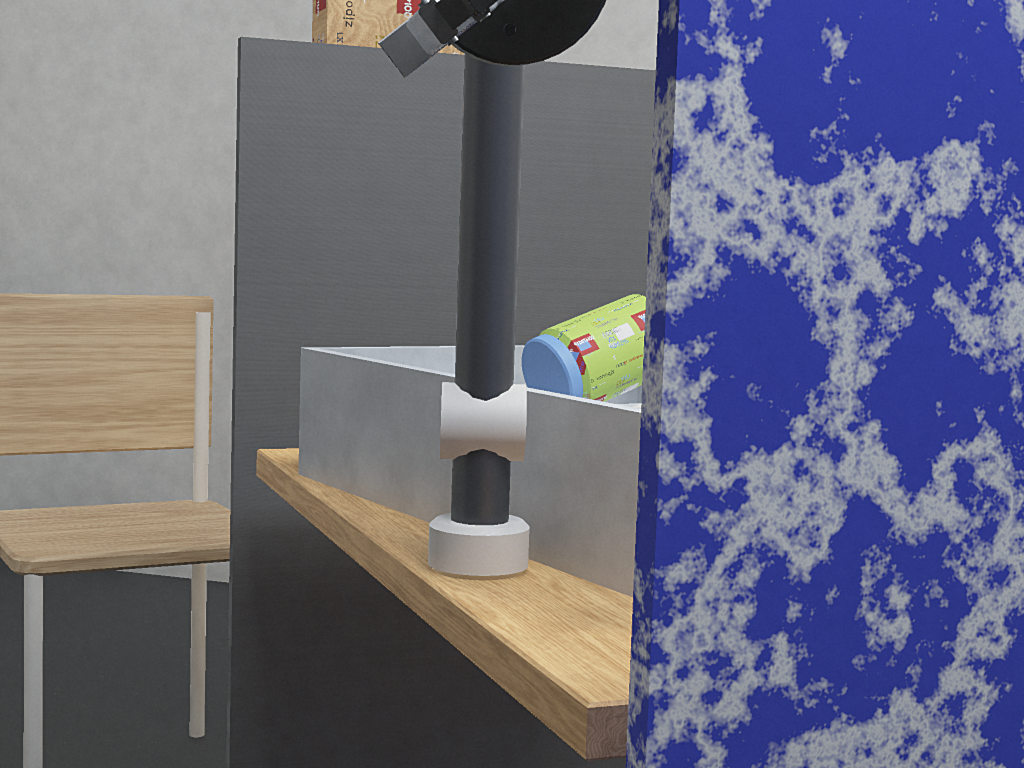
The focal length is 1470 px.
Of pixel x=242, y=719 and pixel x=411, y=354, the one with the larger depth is pixel x=242, y=719.
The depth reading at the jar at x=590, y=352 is 1.31 meters.
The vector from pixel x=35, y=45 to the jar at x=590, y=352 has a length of 3.28 meters.
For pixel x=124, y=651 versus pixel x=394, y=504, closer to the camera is pixel x=394, y=504.
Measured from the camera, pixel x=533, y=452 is 1.04 meters away.
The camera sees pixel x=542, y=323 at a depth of 1.72 meters.
